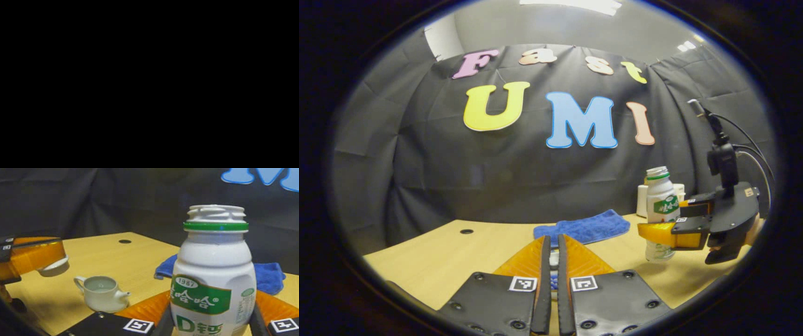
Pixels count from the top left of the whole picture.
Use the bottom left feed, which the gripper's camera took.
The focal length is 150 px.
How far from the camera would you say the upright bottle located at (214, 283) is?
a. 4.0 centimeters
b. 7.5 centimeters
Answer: b
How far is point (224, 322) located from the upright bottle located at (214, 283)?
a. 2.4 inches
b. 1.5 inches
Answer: b
